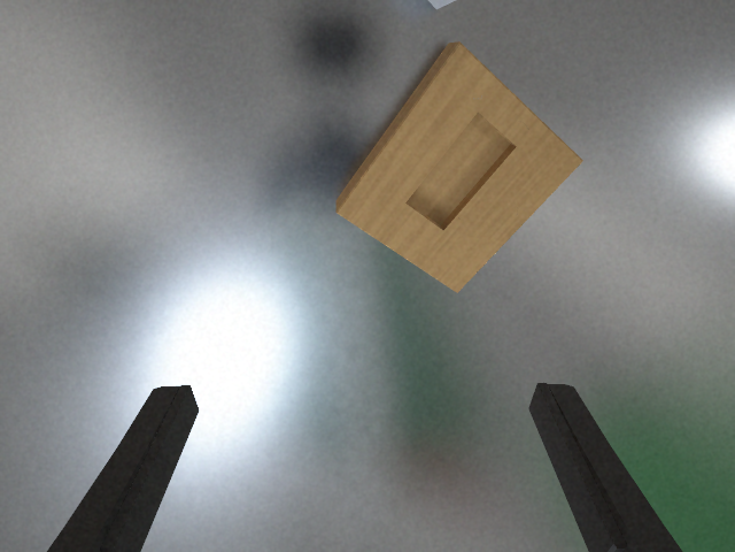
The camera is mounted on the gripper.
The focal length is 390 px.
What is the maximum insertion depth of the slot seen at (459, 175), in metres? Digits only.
0.005
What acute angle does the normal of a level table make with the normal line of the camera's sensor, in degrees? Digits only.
29
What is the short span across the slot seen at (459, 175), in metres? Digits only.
0.018
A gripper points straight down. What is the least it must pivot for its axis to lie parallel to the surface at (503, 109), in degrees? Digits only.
90
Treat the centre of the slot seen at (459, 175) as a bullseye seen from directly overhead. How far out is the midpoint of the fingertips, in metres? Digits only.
0.053
